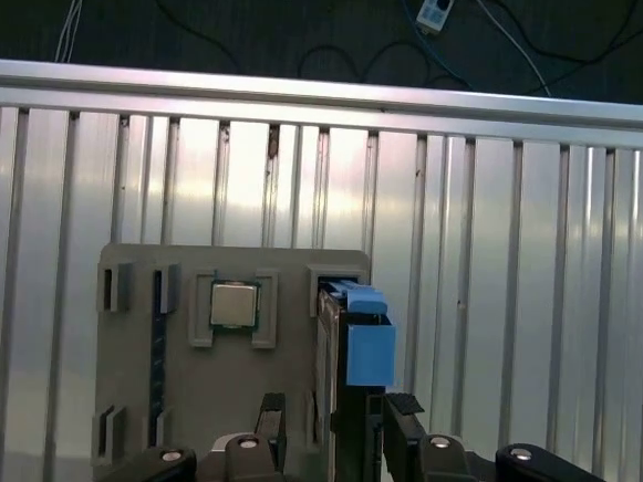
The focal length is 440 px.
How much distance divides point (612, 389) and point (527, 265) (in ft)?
0.405

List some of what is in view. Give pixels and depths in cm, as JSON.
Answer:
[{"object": "small square processor chip", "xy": [232, 305], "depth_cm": 32.4}, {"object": "disk", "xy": [345, 336], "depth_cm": 19.1}]

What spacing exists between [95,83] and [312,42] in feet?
3.223

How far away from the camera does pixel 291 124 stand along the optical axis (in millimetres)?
354

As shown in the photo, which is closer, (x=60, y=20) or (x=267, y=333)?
(x=267, y=333)

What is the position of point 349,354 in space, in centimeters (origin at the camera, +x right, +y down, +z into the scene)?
(1.2, 4.9, 18.8)

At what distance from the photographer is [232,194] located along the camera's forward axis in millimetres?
347

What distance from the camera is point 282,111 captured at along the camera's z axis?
351 mm

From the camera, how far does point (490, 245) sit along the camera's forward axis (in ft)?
1.182

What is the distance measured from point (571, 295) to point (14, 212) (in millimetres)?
454

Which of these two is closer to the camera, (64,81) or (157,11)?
(64,81)

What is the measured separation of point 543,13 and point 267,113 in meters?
1.270

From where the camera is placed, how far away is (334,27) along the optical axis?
1219 mm

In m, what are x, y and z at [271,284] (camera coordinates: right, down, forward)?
(-0.038, 0.033, 0.331)

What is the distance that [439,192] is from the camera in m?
0.359

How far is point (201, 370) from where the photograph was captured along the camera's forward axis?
33.3cm

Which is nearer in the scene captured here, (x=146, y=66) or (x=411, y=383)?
(x=411, y=383)

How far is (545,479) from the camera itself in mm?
103
